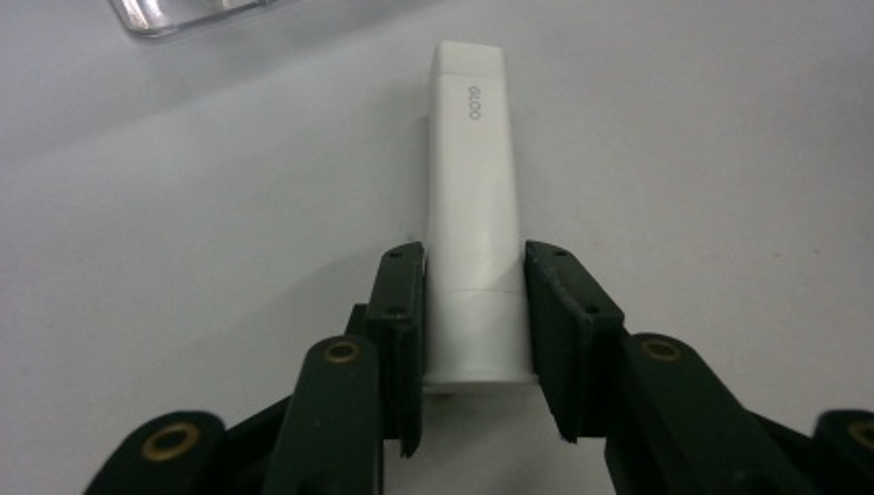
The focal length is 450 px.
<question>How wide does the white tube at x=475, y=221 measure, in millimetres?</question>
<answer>My estimate is 18 millimetres.</answer>
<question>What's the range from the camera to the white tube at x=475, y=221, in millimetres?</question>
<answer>About 88 millimetres.</answer>
